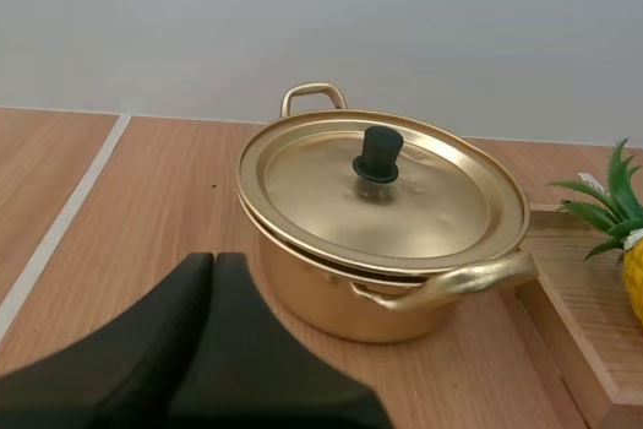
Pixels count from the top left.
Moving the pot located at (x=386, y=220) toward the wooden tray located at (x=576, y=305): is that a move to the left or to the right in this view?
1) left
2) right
2)
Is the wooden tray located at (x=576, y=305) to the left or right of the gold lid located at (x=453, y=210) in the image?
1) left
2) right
2)
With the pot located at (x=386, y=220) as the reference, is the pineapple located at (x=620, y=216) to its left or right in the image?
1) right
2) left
1)
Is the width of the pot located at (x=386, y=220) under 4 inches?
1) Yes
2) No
2)
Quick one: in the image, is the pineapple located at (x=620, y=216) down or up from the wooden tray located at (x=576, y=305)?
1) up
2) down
1)
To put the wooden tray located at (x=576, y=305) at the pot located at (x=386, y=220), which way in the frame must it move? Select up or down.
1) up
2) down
1)
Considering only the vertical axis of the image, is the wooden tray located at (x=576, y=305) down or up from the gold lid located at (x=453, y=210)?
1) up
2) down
2)
